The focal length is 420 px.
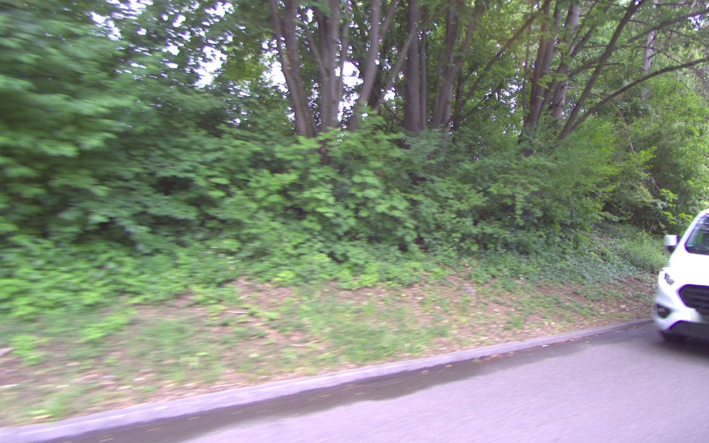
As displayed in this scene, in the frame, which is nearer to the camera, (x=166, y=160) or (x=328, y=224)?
(x=166, y=160)

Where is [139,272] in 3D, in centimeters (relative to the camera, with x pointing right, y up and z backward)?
(-258, -59, -503)

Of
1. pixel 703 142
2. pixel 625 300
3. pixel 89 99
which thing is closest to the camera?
pixel 89 99

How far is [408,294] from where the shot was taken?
6.44m

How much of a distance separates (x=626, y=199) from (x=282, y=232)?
11.2 meters

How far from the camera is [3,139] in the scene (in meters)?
3.87

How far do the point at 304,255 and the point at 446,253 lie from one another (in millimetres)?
3109

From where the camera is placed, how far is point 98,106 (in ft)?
13.4

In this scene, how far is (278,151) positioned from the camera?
6.74m

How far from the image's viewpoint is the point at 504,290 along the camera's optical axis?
291 inches

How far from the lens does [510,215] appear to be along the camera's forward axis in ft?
29.5

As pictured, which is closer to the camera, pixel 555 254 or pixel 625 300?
pixel 625 300

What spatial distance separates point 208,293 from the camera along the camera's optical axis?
5023 mm

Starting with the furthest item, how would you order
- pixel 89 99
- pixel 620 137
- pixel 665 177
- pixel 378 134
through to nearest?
pixel 620 137, pixel 665 177, pixel 378 134, pixel 89 99

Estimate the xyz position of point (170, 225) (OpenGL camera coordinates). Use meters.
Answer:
(-2.62, -0.06, -5.98)

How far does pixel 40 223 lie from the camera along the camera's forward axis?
516 centimetres

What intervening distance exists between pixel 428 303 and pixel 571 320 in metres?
2.52

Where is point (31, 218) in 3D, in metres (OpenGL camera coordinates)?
(-3.68, 0.03, -4.80)

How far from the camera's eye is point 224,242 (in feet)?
19.0

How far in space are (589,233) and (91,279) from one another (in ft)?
36.2

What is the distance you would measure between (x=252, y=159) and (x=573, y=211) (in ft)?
26.2

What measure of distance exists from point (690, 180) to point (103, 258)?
1599cm

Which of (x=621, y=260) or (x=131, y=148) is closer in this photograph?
(x=131, y=148)
